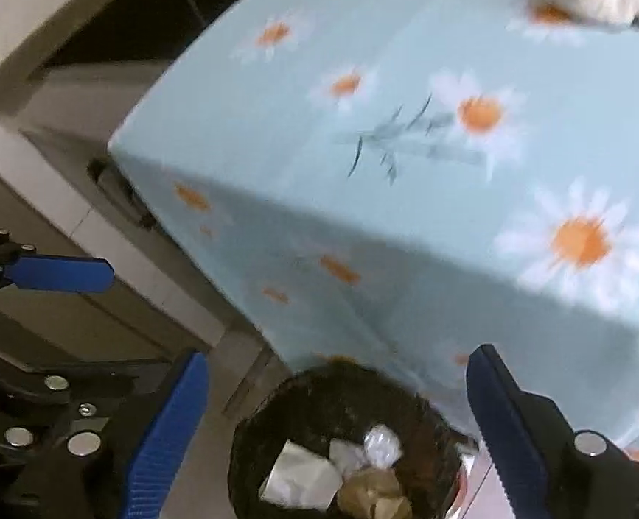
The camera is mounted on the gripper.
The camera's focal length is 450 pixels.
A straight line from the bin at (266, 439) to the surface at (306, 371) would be 104 mm long.
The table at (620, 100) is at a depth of 158 mm.
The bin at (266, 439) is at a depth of 515 mm.
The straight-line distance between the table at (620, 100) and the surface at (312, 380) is 423 mm.
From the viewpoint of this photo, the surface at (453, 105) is 190 mm away.
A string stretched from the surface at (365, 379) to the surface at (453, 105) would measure 357 mm.
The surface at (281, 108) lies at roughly 233 mm from the camera.
